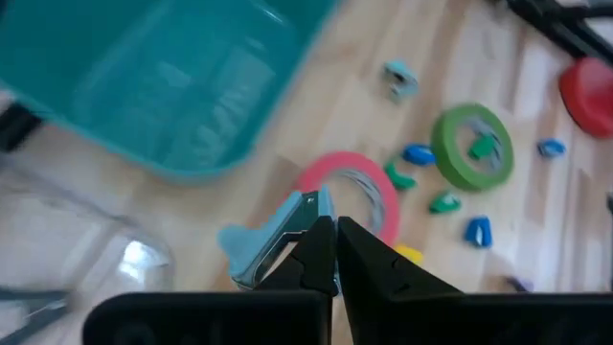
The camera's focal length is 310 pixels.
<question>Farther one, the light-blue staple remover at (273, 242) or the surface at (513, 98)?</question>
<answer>the surface at (513, 98)</answer>
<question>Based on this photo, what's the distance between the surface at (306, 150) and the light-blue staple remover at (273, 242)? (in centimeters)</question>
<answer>around 22.8 centimetres</answer>
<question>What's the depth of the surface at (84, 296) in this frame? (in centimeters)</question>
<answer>around 24.4 centimetres</answer>
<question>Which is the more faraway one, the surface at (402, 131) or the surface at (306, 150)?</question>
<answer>the surface at (402, 131)</answer>
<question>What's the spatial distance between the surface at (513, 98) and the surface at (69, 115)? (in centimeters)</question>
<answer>around 58.7 centimetres</answer>
